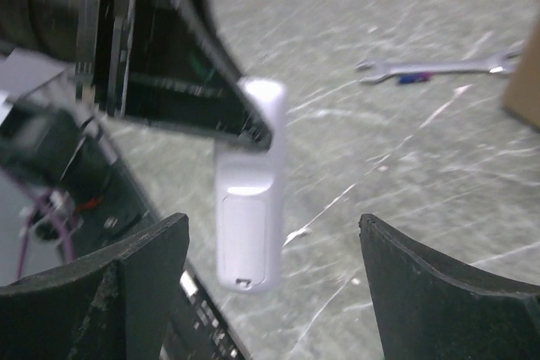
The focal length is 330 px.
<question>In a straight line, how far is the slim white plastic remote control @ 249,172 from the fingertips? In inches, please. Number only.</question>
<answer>2.2</answer>
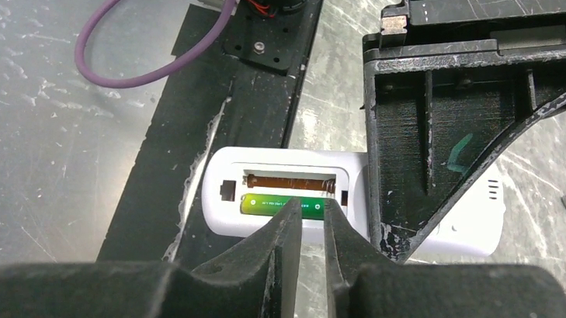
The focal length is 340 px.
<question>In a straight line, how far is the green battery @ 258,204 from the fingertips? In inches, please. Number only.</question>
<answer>1.1</answer>
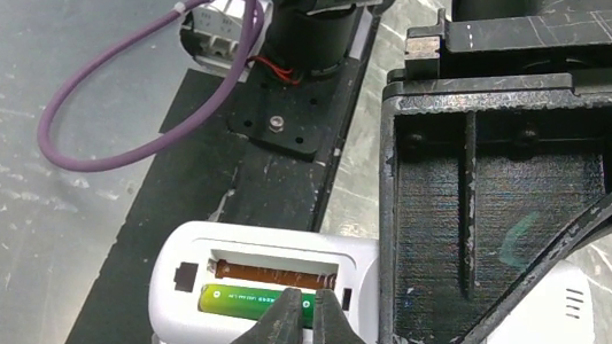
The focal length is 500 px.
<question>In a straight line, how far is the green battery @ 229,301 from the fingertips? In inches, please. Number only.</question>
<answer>1.1</answer>
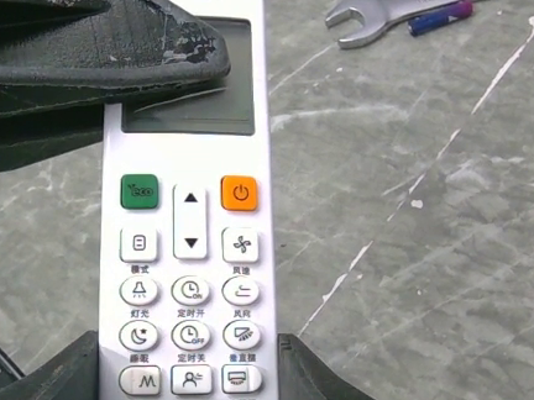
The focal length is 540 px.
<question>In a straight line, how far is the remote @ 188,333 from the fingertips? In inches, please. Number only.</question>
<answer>0.6</answer>
